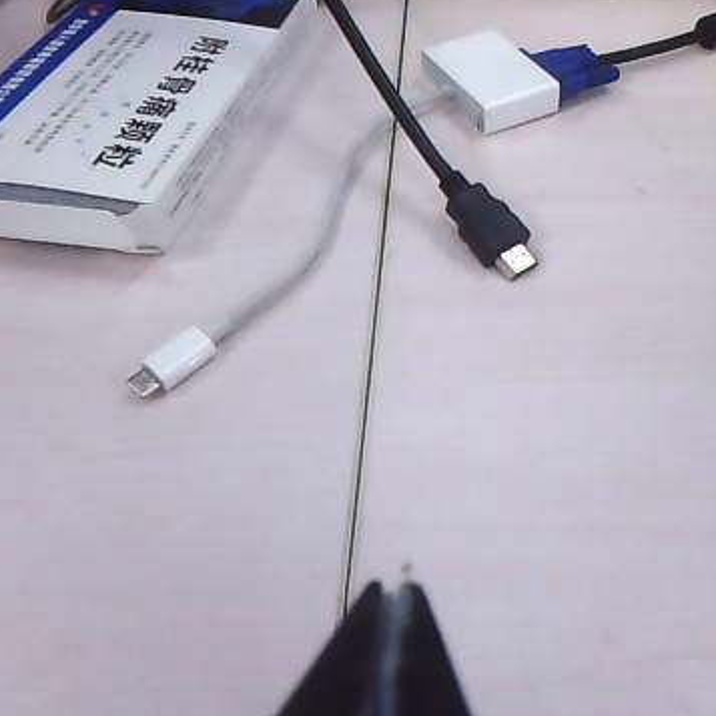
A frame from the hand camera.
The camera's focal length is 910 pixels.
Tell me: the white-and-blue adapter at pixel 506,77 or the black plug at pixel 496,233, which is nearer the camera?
black plug

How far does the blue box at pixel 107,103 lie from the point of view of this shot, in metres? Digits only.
0.361

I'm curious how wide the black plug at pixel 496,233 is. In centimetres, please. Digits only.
2.0

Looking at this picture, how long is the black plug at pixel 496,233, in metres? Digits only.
0.045

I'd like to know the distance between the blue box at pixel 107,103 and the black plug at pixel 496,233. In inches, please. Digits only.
6.6

